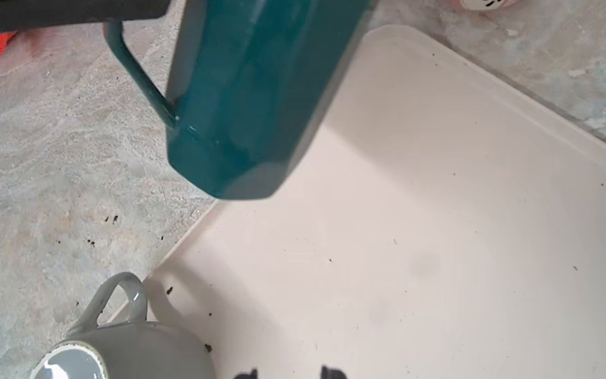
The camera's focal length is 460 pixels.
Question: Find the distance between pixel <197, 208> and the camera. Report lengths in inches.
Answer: 14.9 in

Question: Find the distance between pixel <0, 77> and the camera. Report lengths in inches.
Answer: 18.9 in

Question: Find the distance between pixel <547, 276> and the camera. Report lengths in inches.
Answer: 12.0 in

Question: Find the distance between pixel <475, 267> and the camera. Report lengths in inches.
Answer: 12.4 in

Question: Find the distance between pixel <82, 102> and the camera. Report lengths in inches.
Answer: 17.4 in

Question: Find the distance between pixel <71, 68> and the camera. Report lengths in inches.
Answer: 18.1 in

